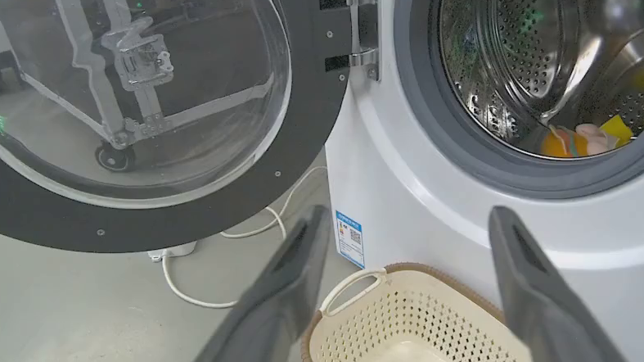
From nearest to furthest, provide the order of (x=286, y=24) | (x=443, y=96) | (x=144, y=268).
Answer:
(x=286, y=24)
(x=443, y=96)
(x=144, y=268)

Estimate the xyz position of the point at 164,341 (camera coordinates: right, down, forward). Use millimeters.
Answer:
(-267, 275, 734)

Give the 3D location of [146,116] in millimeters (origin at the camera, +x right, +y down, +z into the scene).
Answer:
(-167, -62, 426)

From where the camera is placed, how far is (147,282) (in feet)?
2.827

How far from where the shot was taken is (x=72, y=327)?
0.788 meters

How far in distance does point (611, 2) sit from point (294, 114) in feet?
1.806

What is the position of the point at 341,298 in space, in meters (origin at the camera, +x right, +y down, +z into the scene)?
(0.034, 0.203, 0.696)

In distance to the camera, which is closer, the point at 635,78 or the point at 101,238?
the point at 101,238

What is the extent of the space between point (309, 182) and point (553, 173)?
763mm

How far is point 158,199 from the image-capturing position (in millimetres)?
441

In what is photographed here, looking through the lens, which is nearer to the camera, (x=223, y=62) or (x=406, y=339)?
(x=223, y=62)

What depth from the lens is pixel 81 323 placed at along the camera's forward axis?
79.5 cm

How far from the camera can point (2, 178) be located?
1.406ft

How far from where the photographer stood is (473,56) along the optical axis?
28.87 inches

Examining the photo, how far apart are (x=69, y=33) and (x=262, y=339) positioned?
40.1 centimetres

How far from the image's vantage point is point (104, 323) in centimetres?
78.3

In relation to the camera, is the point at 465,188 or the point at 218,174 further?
the point at 465,188

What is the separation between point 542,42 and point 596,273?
0.491 m

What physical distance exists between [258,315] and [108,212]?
0.460m

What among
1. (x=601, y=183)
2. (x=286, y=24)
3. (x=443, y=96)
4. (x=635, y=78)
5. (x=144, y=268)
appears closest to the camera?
(x=601, y=183)

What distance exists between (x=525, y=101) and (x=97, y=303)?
0.918m

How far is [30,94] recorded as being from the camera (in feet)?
1.303

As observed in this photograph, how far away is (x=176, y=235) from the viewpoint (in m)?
0.533
